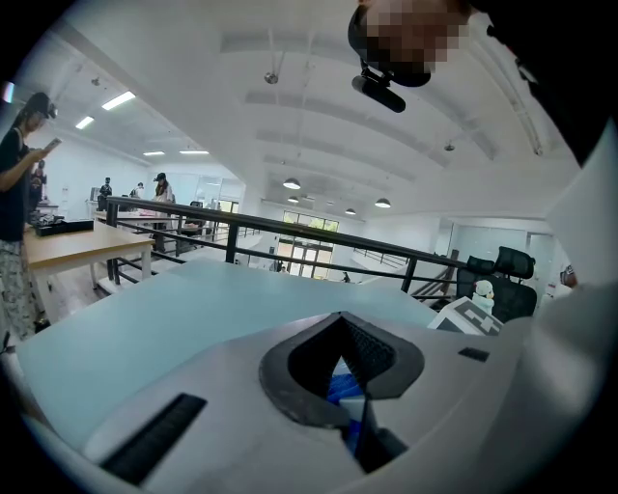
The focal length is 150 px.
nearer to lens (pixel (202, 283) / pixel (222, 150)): Pixel (202, 283)
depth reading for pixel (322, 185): 6.14 metres
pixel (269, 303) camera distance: 0.45 metres
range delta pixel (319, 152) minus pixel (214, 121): 2.36 metres
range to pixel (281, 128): 3.53 metres
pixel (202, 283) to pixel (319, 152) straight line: 5.10 metres
